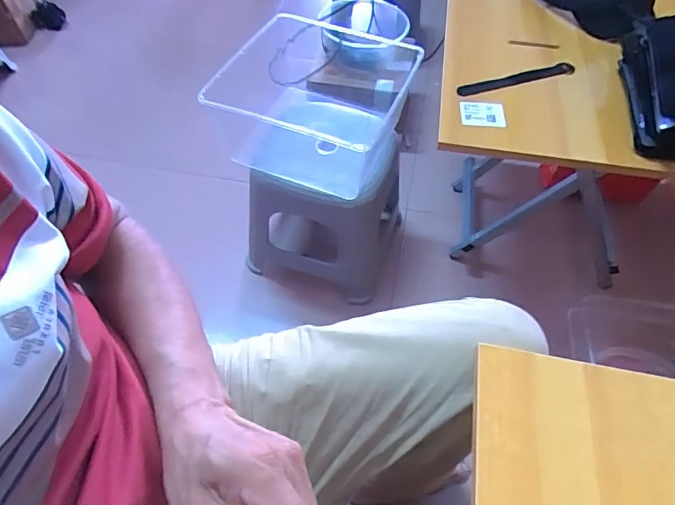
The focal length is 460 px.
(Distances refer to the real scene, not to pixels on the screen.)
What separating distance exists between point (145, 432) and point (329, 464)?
0.214 meters

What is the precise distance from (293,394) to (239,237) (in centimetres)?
95.6

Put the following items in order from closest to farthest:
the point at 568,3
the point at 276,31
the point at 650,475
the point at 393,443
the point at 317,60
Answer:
the point at 650,475
the point at 393,443
the point at 568,3
the point at 276,31
the point at 317,60

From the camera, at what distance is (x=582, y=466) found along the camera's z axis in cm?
38.2

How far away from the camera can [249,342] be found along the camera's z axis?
0.513m

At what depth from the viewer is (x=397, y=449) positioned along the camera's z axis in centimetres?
46.7

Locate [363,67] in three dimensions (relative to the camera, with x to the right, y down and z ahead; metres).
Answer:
(0.071, -0.504, 1.256)

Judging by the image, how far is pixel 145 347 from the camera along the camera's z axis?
0.349 metres

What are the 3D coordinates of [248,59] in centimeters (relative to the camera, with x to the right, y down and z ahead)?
(-17.8, -38.7, 92.6)

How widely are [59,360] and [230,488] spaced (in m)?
0.118

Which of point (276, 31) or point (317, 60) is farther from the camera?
point (317, 60)

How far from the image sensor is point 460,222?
1264mm

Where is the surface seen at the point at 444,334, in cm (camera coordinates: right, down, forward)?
(10.6, 8.2, 46.2)

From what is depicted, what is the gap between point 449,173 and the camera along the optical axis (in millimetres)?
1239

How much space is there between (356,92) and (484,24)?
0.344 m

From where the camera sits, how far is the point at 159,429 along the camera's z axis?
31.5 centimetres

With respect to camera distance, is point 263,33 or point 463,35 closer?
point 263,33

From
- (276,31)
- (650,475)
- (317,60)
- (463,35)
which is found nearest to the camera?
(650,475)

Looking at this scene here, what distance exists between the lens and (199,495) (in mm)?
266

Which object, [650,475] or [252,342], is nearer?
[650,475]

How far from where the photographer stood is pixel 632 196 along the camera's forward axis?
3.855 ft

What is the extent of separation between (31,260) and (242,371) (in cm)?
25.1

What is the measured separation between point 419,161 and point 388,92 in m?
0.223
